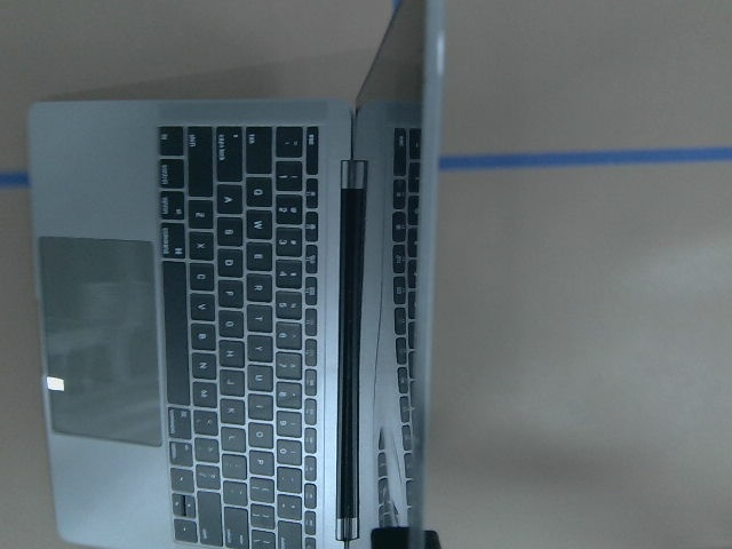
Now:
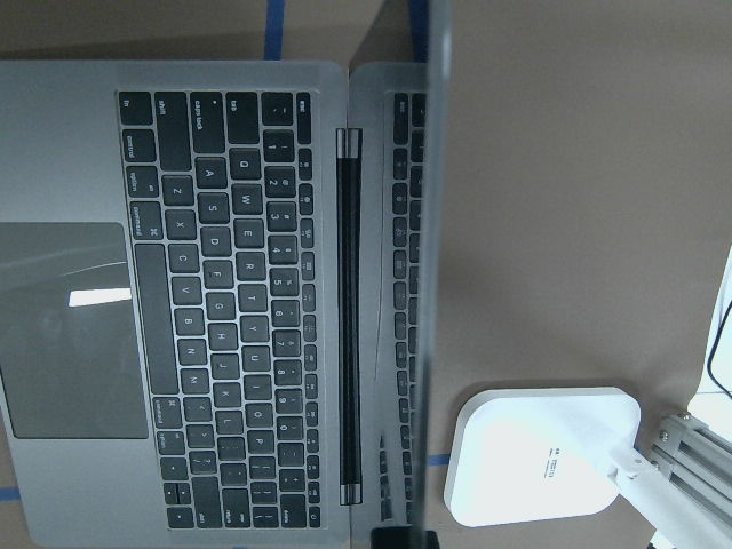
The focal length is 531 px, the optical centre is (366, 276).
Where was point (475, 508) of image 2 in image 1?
out of view
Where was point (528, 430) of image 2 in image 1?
out of view
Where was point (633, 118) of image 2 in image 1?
out of view
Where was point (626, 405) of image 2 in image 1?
out of view
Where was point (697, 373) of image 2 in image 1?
out of view
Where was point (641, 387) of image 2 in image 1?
out of view
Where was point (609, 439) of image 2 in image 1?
out of view
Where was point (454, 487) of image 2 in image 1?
out of view
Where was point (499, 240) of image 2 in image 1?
[627, 432]
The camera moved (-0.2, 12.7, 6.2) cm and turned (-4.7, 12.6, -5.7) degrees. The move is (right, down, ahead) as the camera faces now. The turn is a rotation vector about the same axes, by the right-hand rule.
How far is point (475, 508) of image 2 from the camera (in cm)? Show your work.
Same point in image 1: out of view, so can't triangulate
Depth ≈ 43.8 cm
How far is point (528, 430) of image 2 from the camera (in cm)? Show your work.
Same point in image 1: out of view, so can't triangulate
Depth ≈ 42.9 cm
